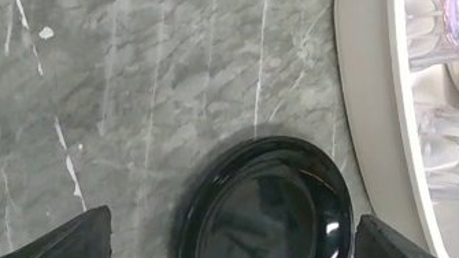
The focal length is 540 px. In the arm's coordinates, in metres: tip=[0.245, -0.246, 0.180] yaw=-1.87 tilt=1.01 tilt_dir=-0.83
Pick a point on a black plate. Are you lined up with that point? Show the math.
Black plate: at (265, 229)
Where the gripper would land, going straight down: (43, 175)
Offset right in the image ≈ 0.143 m
Offset up in the image ≈ -0.044 m
Image right, in the arm's axes = (cos(yaw), sin(yaw)) = (cos(-1.87), sin(-1.87)) = (-0.295, -0.956)
Image up, in the arm's axes = (-sin(yaw), cos(yaw)) = (0.956, -0.295)
Move = offset right × image right + offset up × image up = 0.143 × (-0.295, -0.956) + (-0.044) × (0.956, -0.295) = (-0.084, -0.124) m
Target = tip + move = (0.245, -0.246) + (-0.084, -0.124) = (0.161, -0.370) m
Distance to move = √((-0.084)² + (-0.124)²) = 0.150 m
Lined up (within 0.02 m)? 0.150 ≥ 0.02, so no
